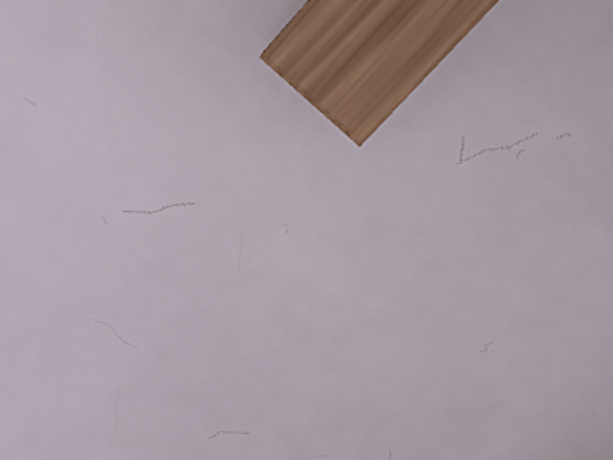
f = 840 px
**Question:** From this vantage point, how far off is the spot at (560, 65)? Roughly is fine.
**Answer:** ~19 cm

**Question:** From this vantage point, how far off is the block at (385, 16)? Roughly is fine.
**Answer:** ~17 cm

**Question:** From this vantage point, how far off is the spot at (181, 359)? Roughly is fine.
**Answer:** ~21 cm

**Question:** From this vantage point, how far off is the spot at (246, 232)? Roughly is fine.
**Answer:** ~20 cm

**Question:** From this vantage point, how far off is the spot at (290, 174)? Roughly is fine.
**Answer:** ~20 cm

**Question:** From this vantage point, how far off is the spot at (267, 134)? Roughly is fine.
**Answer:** ~19 cm

